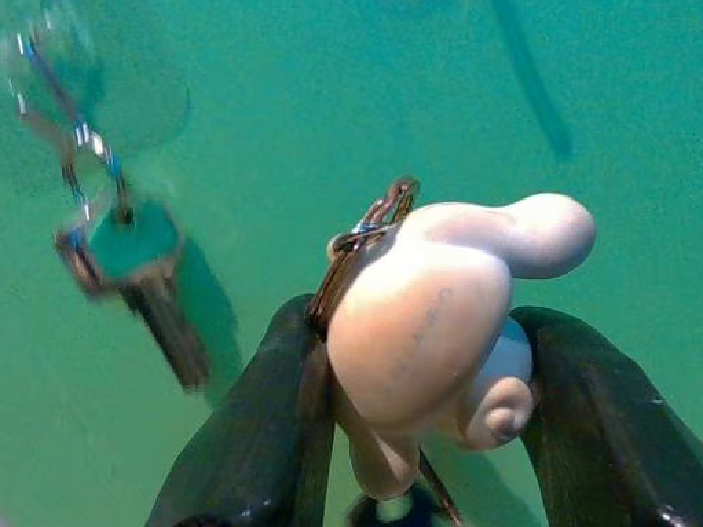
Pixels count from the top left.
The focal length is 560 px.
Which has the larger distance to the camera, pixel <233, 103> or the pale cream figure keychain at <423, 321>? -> pixel <233, 103>
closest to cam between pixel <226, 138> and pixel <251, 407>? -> pixel <251, 407>
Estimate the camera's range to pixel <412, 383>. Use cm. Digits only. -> 7.6
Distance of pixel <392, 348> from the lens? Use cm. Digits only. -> 7.5
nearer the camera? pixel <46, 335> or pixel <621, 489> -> pixel <621, 489>
